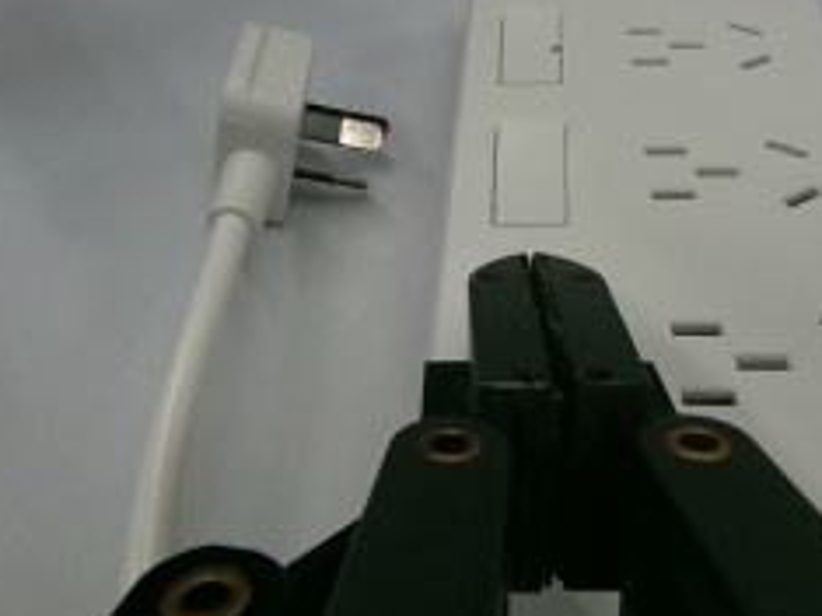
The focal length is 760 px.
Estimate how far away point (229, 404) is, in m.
0.145
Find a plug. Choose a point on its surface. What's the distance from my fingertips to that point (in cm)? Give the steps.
Where the fingertips would meet: pixel (524, 317), depth ~ 11.2 cm
Plug: pixel (267, 117), depth ~ 15.4 cm
Forward = object depth - fingertip depth = 15.4 - 11.2 = 4.2 cm
Right of the fingertips ~ -4.9 cm
Down from the fingertips ~ -3.8 cm
Total distance = sqrt(forward**2 + right**2 + down**2) = sqrt(4.2**2 + (-4.9)**2 + (-3.8)**2) = 7.5 cm
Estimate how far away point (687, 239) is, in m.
0.133
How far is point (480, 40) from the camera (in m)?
0.181
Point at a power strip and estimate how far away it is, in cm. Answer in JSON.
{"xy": [673, 159], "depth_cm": 14.8}
